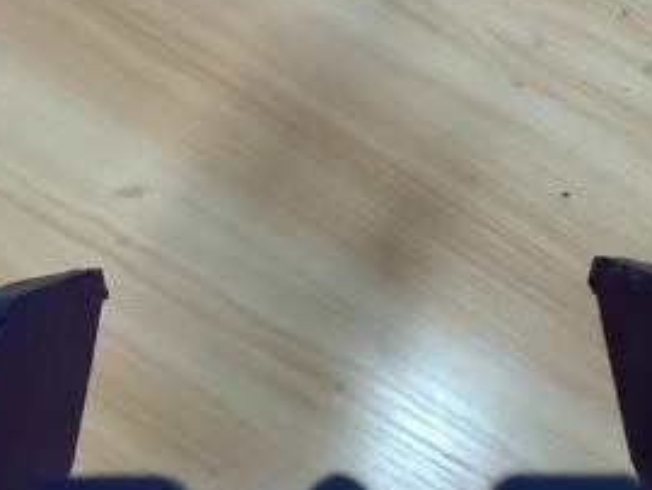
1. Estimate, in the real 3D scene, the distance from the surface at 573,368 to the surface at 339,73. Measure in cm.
15.5 centimeters
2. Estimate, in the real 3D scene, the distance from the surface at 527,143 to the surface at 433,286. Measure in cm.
7.0 centimeters
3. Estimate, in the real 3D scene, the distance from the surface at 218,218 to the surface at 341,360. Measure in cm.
7.8 centimeters
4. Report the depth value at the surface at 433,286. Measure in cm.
29.4 centimeters
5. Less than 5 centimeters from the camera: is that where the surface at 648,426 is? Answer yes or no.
no
